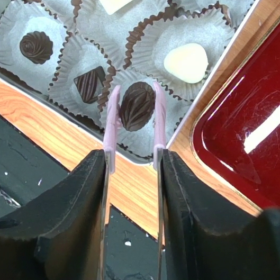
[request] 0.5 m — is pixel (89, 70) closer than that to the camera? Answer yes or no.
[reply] yes
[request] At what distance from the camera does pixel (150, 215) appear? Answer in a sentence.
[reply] From the lens, pixel (150, 215) is about 0.331 m away.
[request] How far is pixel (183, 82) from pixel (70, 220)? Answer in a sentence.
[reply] Pixel (183, 82) and pixel (70, 220) are 0.216 m apart.
